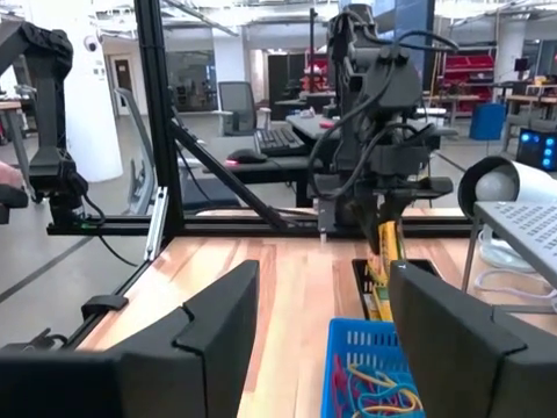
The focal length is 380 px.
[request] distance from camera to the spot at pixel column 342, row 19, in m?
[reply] 0.650 m.
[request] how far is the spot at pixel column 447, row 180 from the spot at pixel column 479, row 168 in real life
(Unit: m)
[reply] 0.183 m.
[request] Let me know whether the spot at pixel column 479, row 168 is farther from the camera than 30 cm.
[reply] Yes.
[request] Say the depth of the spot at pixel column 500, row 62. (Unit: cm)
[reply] 476.9 cm.
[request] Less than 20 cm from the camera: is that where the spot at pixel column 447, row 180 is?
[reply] No.
